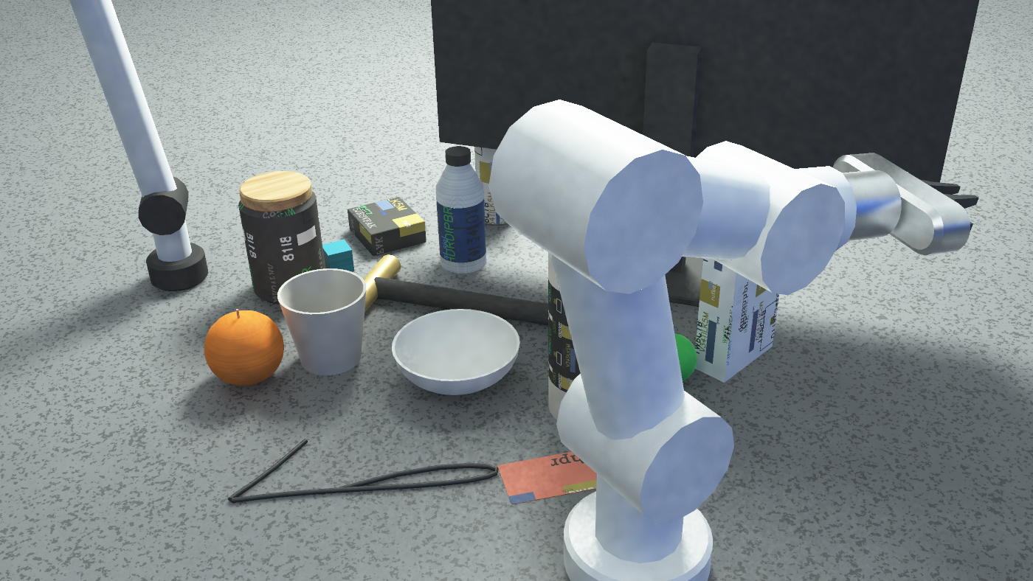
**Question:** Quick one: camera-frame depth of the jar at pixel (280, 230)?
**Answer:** 114.6 cm

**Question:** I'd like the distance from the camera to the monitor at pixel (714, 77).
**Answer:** 112.1 cm

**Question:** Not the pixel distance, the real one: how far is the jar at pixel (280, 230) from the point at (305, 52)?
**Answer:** 95.5 cm

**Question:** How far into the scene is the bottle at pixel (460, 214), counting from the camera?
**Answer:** 121.5 cm

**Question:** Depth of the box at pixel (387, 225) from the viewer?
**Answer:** 130.0 cm

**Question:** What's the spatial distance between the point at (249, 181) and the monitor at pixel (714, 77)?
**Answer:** 53.7 cm

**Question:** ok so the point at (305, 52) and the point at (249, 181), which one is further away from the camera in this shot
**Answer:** the point at (305, 52)

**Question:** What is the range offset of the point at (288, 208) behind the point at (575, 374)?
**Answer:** 17.7 cm

